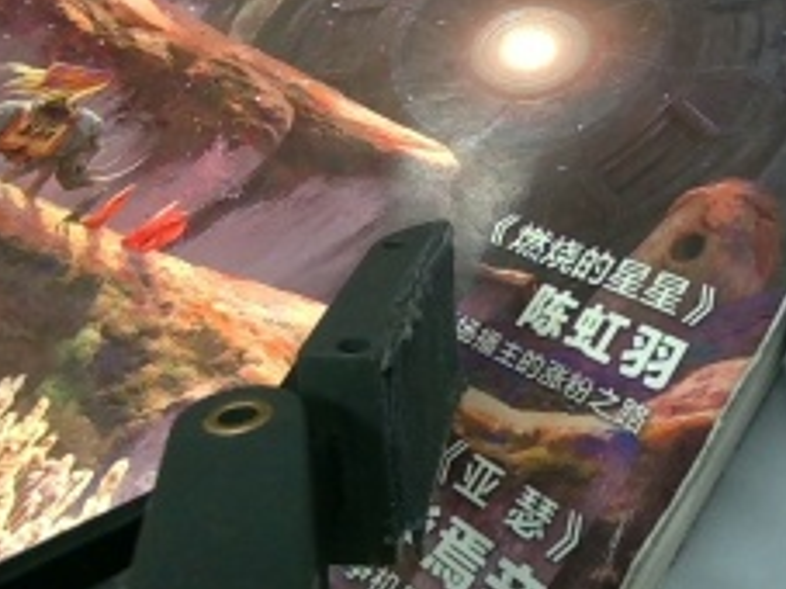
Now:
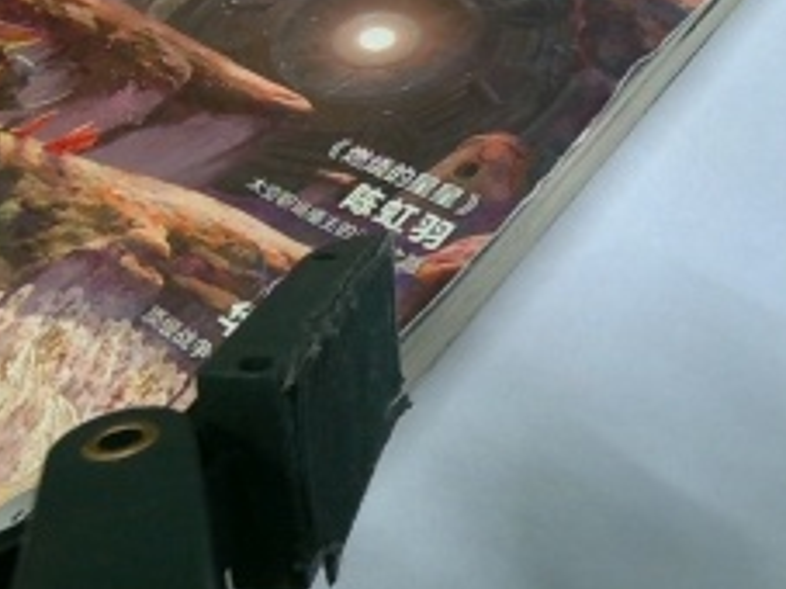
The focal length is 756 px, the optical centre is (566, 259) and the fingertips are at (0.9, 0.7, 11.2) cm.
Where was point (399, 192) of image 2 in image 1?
[597, 293]
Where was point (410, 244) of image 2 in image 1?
[623, 380]
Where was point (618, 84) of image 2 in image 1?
out of view
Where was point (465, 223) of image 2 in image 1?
[702, 339]
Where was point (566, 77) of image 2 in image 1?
out of view
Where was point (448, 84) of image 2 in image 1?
[639, 114]
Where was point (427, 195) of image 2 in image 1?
[637, 295]
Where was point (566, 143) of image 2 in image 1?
out of view
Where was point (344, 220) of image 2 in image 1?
[527, 346]
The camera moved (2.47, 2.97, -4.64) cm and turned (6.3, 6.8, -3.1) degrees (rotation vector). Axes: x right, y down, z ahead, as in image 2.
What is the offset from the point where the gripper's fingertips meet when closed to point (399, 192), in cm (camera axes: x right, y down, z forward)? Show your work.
Match in image 1: (597, 293)
Lens distortion: small
Corrected for the turn = (597, 293) rotated by (-6.3, -6.8, 3.1) degrees = (503, 376)
Parallax in y = 376 - 192 = 184 px
Pixels from centre = 376 - 259 = 117 px
Depth = (focal length * move down - pixels from centre * move ahead) / parallax = (756 * 2.97 - 117 * (-4.64)) / 184 = (2245.32 - (-542.88)) / 184 = 2788.2 / 184 = 15.2 cm
Right of the camera = (x - centre x) * depth / focal length = (399 - 566) * 15.2 / 756 = -3.4 cm
Down from the camera = (y - centre y) * depth / focal length = (192 - 259) * 15.2 / 756 = -1.3 cm
From the fingertips = (right, down, depth) - fingertips = (-3.4, -1.3, 15.2) - (0.9, 0.7, 11.2) = (-4.3, -2.0, 4.0) cm
Between the fingers? no
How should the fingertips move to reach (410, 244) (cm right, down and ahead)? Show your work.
Match in image 1: (623, 380)
Lens distortion: small
Corrected for the turn = (623, 380) rotated by (-6.3, -6.8, 3.1) degrees = (524, 468)
Parallax in y = 468 - 244 = 224 px
Pixels from centre = 468 - 259 = 209 px
Depth = (focal length * move down - pixels from centre * move ahead) / parallax = (756 * 2.97 - 209 * (-4.64)) / 224 = (2245.32 - (-969.76)) / 224 = 3215.08 / 224 = 14.4 cm
Right of the camera = (x - centre x) * depth / focal length = (410 - 566) * 14.4 / 756 = -3.0 cm
Down from the camera = (y - centre y) * depth / focal length = (244 - 259) * 14.4 / 756 = -0.3 cm
From the fingertips = (right, down, depth) - fingertips = (-3.0, -0.3, 14.4) - (0.9, 0.7, 11.2) = (-3.9, -1.0, 3.2) cm
Between the fingers? no
